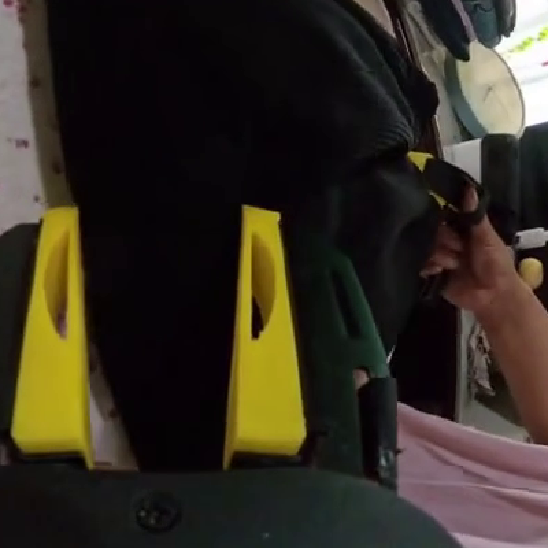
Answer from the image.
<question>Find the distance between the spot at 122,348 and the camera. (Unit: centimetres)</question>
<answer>The depth of the spot at 122,348 is 16.7 centimeters.</answer>
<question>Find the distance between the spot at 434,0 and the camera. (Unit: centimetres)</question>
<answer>The depth of the spot at 434,0 is 74.4 centimeters.</answer>
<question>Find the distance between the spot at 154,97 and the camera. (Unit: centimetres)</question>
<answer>The depth of the spot at 154,97 is 14.6 centimeters.</answer>
